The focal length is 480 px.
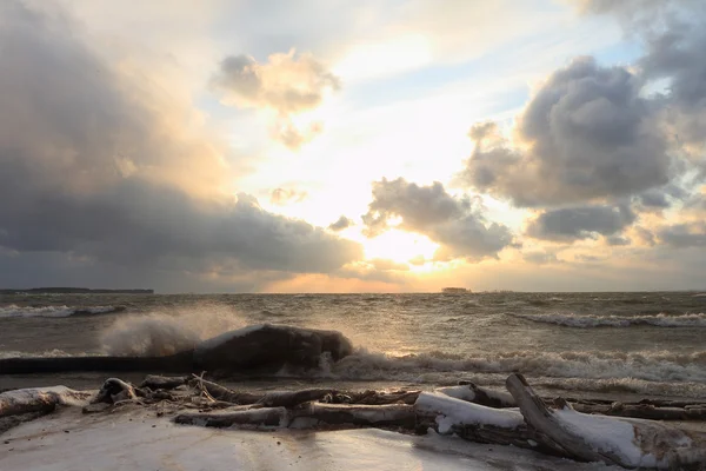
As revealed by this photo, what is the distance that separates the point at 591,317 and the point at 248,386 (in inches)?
856

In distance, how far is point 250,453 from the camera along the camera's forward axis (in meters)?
4.34

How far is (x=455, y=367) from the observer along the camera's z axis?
11414mm

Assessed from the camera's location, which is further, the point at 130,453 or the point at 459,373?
the point at 459,373

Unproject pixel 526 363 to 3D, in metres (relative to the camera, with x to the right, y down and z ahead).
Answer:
(4.06, 2.99, 11.33)

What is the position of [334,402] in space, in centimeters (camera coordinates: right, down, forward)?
(-23, 213, 618)

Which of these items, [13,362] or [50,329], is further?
[50,329]

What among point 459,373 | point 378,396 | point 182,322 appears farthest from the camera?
point 182,322

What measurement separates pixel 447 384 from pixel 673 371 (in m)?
5.40

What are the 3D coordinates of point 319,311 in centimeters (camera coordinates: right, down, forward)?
(-240, 543, 3459)

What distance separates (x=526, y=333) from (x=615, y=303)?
21.0m

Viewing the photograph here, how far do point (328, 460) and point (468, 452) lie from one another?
1383 millimetres

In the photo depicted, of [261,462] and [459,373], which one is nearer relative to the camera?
[261,462]

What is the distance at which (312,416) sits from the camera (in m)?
5.52

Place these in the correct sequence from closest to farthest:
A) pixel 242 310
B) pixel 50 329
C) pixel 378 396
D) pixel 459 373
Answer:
1. pixel 378 396
2. pixel 459 373
3. pixel 50 329
4. pixel 242 310

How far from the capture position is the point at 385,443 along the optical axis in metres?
4.76

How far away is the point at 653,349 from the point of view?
48.9 ft

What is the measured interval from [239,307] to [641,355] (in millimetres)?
31977

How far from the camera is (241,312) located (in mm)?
33219

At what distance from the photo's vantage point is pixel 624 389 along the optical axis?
9156 mm

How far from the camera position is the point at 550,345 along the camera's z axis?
51.5 feet

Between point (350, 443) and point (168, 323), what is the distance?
34.6ft

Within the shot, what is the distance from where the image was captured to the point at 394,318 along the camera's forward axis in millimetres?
27344
